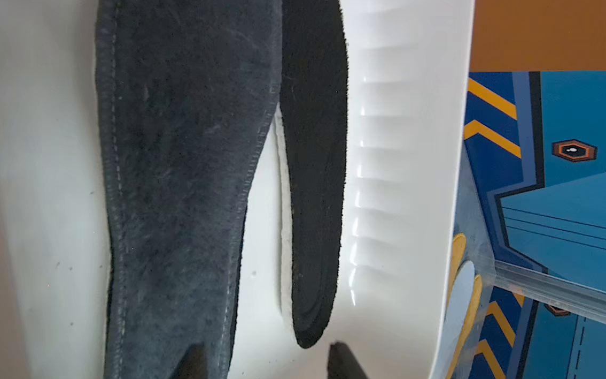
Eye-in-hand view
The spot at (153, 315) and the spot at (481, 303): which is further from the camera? the spot at (481, 303)
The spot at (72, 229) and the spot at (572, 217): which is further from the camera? the spot at (572, 217)
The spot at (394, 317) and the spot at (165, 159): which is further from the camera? the spot at (394, 317)
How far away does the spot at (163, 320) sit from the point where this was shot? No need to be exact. 6 in
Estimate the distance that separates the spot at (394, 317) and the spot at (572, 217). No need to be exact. 19 in
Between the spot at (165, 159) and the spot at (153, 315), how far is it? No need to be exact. 2 in
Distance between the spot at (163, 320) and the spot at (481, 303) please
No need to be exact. 28 in
